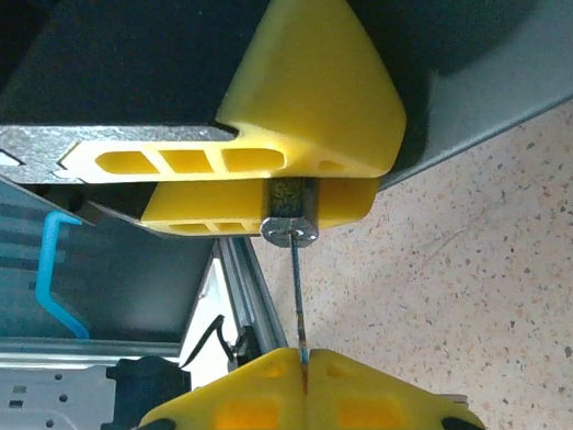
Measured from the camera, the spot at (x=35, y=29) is 8.5 centimetres away.
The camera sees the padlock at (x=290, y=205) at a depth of 9.3 centimetres.
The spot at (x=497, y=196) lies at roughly 22.0 centimetres from the camera.
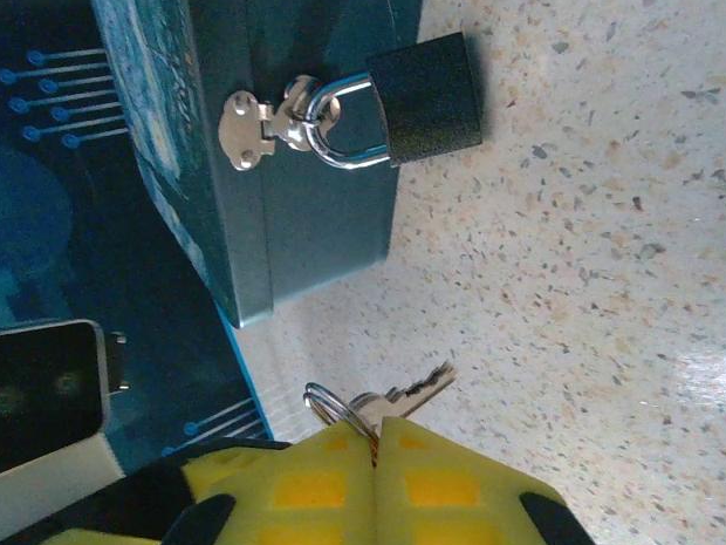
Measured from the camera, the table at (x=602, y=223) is 11.7 centimetres away.
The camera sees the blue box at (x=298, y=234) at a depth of 16.8 centimetres.
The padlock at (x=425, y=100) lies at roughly 12.9 centimetres from the camera.
